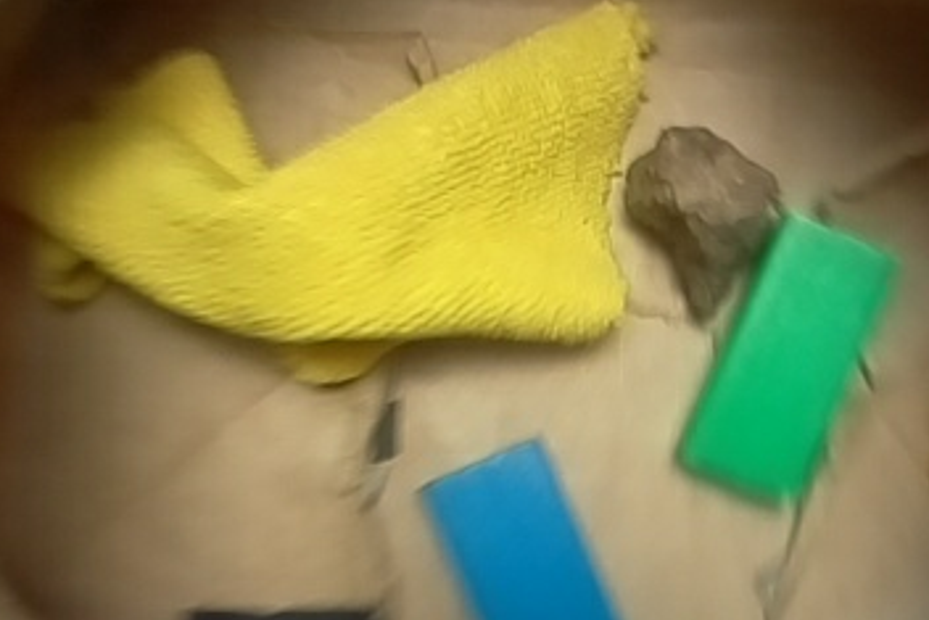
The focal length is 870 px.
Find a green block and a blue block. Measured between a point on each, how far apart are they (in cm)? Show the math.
Green block: at (758, 431), depth ≈ 19.5 cm
Blue block: at (505, 523), depth ≈ 19.3 cm
Gap across the image ≈ 6.0 cm
Depth gap = 19.5 - 19.3 = 0.2 cm
Total distance = sqrt(gap across the image^2 + depth gap^2) = sqrt(6.0^2 + 0.2^2) = 6.0 cm
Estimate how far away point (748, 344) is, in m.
0.193
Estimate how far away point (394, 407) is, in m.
0.204
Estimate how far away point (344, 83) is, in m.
0.203
